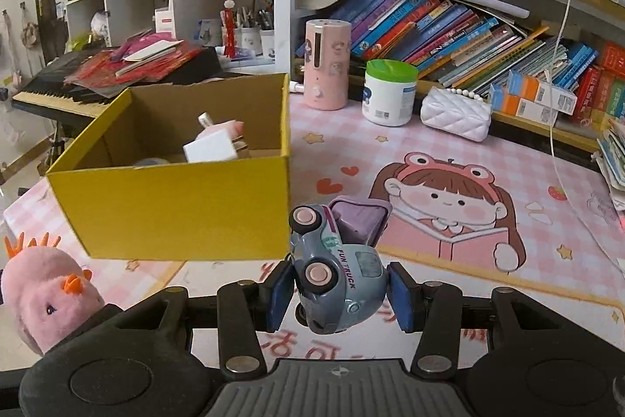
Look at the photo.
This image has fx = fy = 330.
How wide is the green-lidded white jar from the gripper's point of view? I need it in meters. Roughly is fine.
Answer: Around 0.09 m.
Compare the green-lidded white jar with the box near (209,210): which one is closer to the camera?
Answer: The box.
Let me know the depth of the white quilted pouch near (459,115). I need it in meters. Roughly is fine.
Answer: Around 0.51 m.
